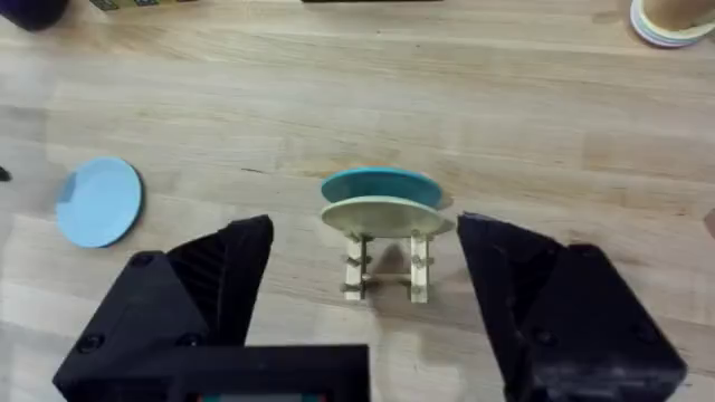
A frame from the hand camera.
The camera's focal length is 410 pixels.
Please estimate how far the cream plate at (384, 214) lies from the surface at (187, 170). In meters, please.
The distance separating the cream plate at (384, 214) and the surface at (187, 170) is roughly 0.280 meters.

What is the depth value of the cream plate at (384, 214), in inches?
The cream plate at (384, 214) has a depth from the camera of 14.1 inches.

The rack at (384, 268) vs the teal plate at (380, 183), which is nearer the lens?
Of the teal plate at (380, 183) and the rack at (384, 268), the one nearer the lens is the teal plate.

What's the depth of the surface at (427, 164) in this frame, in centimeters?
The distance from the camera to the surface at (427, 164) is 45.3 centimeters.

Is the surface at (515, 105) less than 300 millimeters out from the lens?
No

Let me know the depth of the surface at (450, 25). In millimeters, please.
Seen from the camera, the surface at (450, 25) lies at a depth of 486 millimeters.

